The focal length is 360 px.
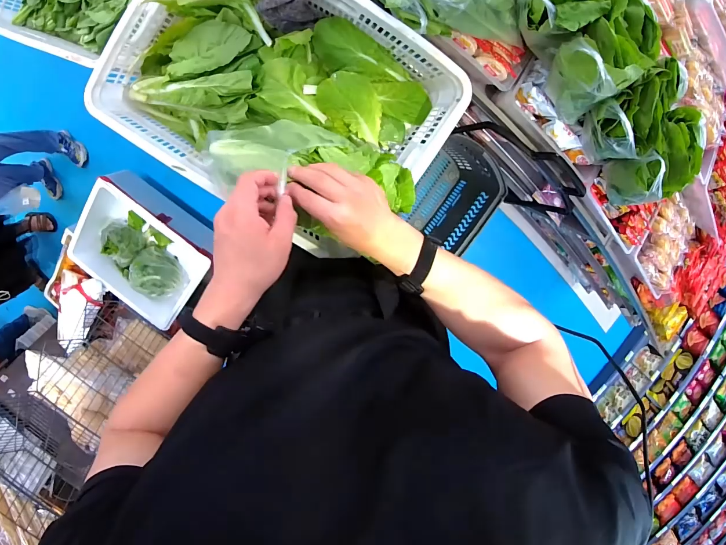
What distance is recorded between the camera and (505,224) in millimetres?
1728

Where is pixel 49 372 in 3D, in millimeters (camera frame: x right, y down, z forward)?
(-939, 357, 753)

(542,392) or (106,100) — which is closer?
(542,392)

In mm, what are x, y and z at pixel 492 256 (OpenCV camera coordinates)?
(747, -76, 1942)

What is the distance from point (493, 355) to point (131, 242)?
1426 mm

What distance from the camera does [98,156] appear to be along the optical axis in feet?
4.07

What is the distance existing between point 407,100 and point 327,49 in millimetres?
195

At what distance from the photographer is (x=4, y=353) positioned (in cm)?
129.2

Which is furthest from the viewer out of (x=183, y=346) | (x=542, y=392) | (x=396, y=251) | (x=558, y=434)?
(x=396, y=251)

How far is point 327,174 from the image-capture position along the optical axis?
1.367 feet

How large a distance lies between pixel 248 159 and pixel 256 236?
0.15 meters

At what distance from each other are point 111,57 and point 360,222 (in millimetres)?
545

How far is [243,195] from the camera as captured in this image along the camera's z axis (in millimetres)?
353

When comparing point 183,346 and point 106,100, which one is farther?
point 106,100

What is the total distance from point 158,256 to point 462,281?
1.31 metres

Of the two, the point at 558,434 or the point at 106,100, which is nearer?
the point at 558,434

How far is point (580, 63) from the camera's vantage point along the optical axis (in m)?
0.41

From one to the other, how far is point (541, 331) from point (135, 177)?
1.52 meters

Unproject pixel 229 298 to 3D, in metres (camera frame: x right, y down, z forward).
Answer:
(-0.142, 0.030, 0.365)

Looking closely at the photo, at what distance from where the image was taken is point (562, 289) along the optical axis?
79.61 inches

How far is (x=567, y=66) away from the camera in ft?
1.43

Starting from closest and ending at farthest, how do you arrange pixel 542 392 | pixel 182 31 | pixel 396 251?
pixel 542 392, pixel 396 251, pixel 182 31

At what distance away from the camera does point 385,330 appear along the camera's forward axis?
433 mm
